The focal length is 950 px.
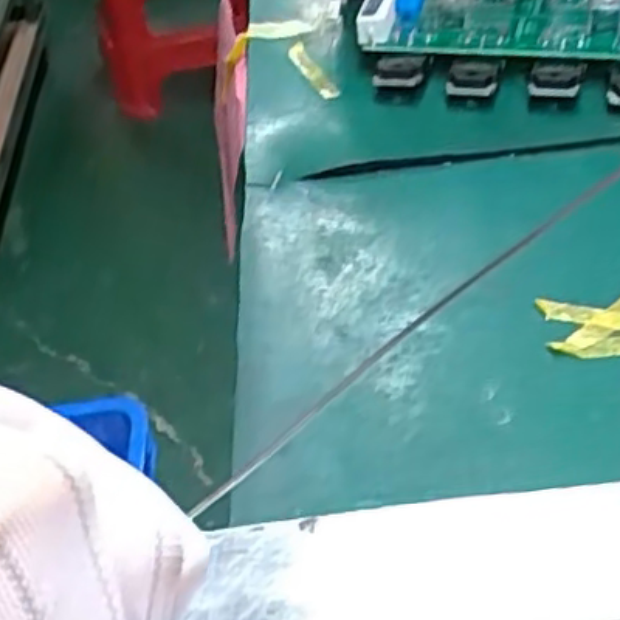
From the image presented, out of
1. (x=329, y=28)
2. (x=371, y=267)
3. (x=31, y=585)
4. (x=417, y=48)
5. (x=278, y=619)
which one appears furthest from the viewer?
(x=329, y=28)

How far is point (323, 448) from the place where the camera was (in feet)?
0.67

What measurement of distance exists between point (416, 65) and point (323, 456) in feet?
0.54

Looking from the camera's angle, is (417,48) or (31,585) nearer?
(31,585)

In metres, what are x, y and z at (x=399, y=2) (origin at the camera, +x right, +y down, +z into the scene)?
(0.031, -0.108, 0.335)

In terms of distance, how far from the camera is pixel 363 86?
1.055ft

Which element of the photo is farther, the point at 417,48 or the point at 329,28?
the point at 329,28

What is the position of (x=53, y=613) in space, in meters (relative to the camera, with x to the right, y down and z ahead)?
(-0.027, 0.032, 0.100)

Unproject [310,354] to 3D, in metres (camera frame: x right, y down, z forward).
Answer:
(0.000, 0.011, 0.224)

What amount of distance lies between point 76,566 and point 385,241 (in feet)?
0.54

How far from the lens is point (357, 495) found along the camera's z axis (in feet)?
0.63

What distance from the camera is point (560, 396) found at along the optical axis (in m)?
0.21

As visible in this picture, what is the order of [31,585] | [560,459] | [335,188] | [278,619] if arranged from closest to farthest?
[31,585]
[278,619]
[560,459]
[335,188]

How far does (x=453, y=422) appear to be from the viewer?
0.675 feet

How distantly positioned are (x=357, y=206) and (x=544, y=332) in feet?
0.23

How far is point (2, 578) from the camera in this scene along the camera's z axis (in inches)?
3.82

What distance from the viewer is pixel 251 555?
7.23 inches

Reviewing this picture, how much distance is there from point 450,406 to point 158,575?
0.348 feet

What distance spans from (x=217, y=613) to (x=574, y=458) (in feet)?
0.26

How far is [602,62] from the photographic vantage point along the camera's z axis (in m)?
0.30

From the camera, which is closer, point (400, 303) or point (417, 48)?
point (400, 303)

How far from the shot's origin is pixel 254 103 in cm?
32.2
